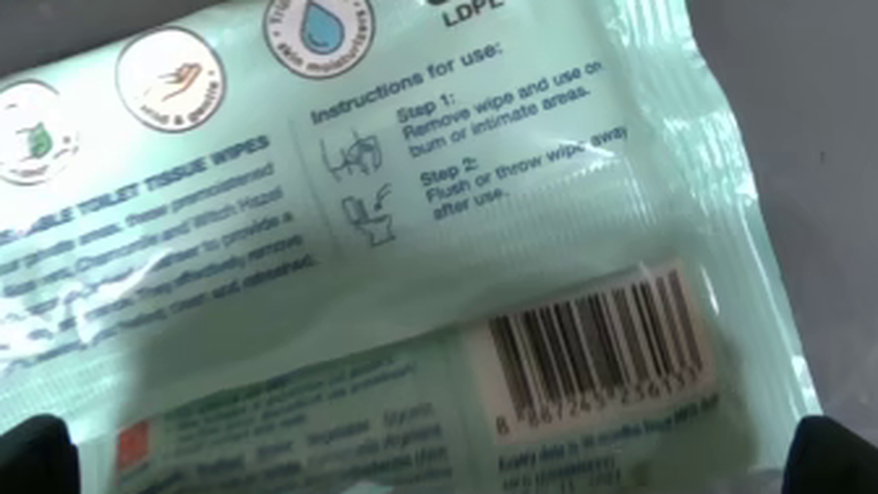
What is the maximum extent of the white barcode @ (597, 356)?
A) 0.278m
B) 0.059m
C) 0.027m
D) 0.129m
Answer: C) 0.027m
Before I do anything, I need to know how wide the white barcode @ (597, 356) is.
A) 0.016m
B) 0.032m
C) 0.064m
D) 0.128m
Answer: A) 0.016m
